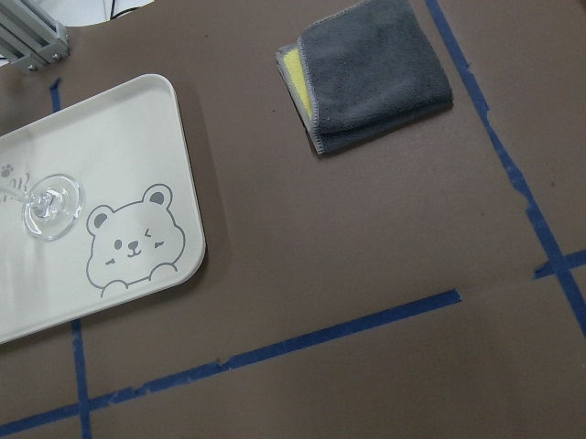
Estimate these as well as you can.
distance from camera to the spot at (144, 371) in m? Depth: 0.357 m.
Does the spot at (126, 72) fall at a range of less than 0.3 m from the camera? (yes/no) no
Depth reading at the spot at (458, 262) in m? I'd say 0.318 m.
